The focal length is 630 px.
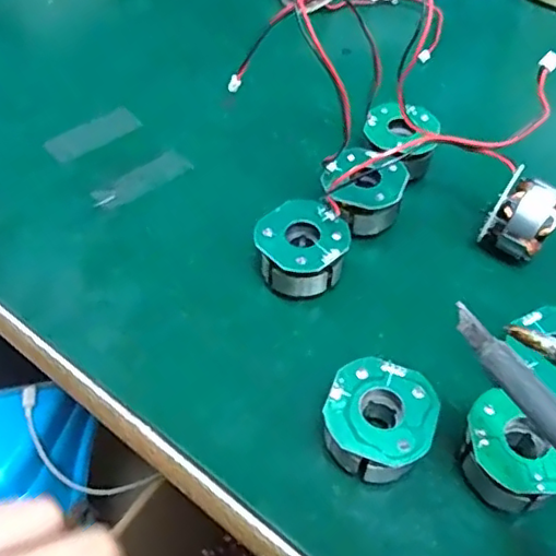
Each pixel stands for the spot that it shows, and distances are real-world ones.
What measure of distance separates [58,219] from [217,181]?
0.065 metres

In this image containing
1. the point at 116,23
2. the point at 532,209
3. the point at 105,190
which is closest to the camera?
the point at 532,209

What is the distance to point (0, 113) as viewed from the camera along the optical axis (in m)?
0.287

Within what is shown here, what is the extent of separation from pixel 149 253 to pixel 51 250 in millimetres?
35

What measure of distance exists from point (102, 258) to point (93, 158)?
0.191ft

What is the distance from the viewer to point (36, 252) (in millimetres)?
236

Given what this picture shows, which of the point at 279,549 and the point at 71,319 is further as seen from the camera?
the point at 71,319

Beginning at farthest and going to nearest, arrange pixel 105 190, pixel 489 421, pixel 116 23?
pixel 116 23 > pixel 105 190 > pixel 489 421

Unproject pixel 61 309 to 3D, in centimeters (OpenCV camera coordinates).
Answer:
(-7.5, 1.1, 22.2)

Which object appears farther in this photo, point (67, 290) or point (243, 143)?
point (243, 143)

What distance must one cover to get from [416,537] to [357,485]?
0.021 metres

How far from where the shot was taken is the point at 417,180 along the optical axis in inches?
10.41

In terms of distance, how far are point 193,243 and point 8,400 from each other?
0.395 m

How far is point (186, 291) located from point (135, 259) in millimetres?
24

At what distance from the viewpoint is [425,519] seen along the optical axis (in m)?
0.177

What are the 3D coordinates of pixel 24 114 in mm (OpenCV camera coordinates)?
(-116, -75, 290)

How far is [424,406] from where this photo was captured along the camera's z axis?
0.179 metres

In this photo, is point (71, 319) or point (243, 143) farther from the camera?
point (243, 143)

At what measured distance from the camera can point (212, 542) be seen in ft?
2.822

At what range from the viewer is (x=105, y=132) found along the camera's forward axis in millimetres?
283

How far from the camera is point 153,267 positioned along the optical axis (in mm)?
236

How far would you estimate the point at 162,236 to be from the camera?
9.67 inches

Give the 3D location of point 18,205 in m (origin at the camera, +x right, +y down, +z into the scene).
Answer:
(-0.102, -0.029, 0.251)
